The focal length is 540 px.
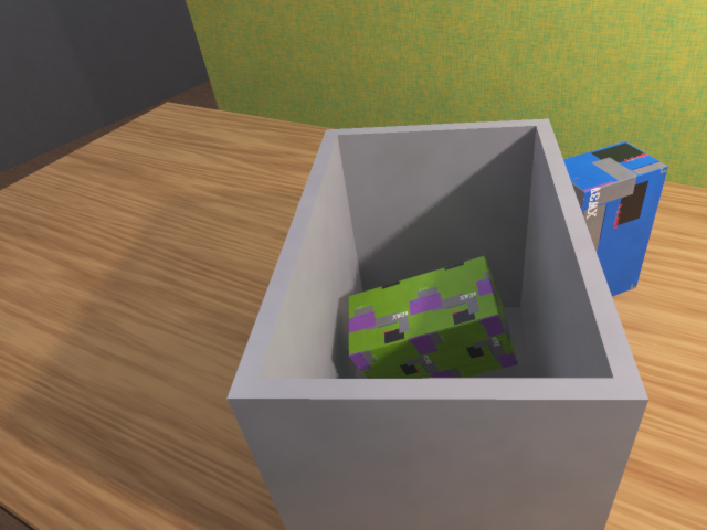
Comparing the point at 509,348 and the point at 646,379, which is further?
the point at 646,379

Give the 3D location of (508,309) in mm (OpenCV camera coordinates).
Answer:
(173, 50, 594)

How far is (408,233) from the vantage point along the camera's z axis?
0.551 m

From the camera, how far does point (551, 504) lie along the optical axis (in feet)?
1.001

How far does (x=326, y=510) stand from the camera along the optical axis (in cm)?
33.9

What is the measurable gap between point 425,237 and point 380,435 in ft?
0.987

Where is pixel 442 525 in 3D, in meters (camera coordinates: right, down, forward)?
(0.056, 0.162, 0.335)

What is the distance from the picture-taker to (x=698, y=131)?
820 millimetres

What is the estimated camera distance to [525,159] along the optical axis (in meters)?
0.481

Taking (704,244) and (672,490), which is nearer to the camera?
(672,490)

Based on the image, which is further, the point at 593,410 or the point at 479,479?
the point at 479,479

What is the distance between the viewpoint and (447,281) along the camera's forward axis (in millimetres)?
433

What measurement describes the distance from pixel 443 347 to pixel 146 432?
0.309m

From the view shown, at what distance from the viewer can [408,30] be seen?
0.981 meters

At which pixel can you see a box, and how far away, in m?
(432,326), 0.411 m

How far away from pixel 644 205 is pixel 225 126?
0.808m

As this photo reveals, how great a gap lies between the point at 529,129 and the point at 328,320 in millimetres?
239

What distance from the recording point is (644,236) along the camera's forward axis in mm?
548
